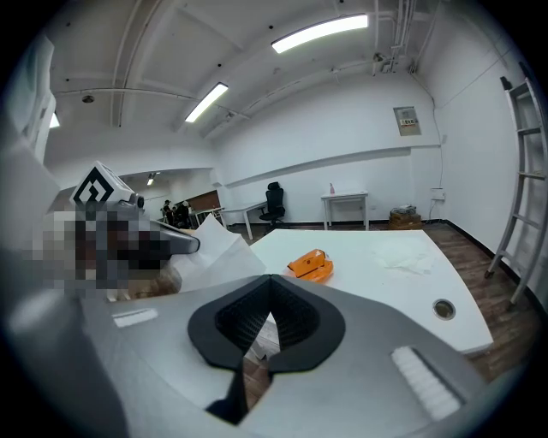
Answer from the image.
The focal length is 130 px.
(1) For this image, determine the depth of point (216, 172).
Solution: 3.43 meters
(2) What is the depth value of point (273, 268)?
Solution: 0.45 meters
(3) Does the camera see point (329, 183) from a shorter distance than point (258, 202)? (yes/no)
Solution: yes
(4) Based on this photo, what's the distance between point (175, 151) and point (386, 166)?
Solution: 4.36 meters
